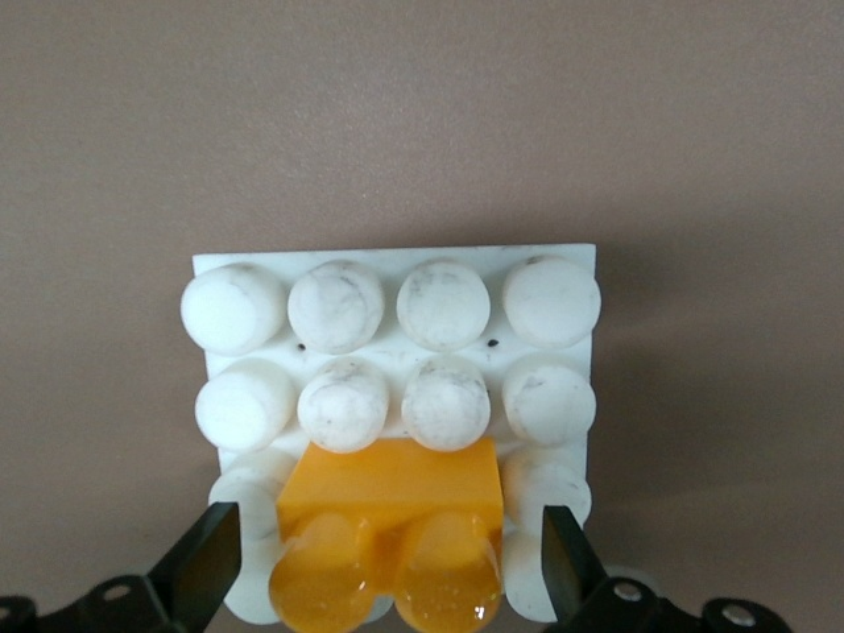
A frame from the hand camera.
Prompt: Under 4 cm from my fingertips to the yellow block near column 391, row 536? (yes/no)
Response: yes

